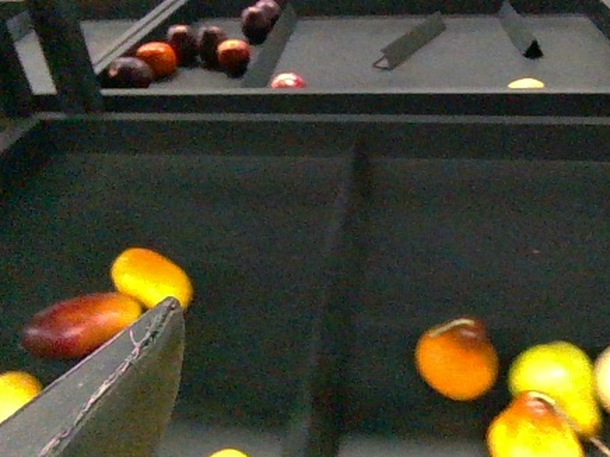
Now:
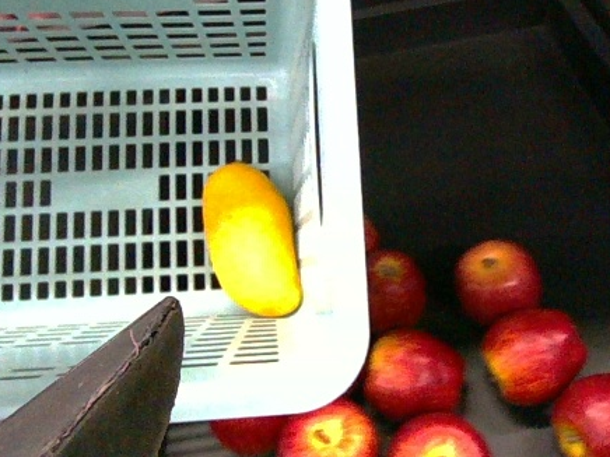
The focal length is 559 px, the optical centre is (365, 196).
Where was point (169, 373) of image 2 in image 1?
on the gripper
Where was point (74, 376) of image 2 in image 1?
on the gripper
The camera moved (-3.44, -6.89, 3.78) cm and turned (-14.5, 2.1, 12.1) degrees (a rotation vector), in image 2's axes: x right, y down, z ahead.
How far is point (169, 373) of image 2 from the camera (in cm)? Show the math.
Match in image 1: it moves with the camera, so can't triangulate
Depth by eye ≈ 9.3 cm
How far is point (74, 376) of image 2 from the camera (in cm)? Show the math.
Match in image 1: it moves with the camera, so can't triangulate
Depth by eye ≈ 7.6 cm
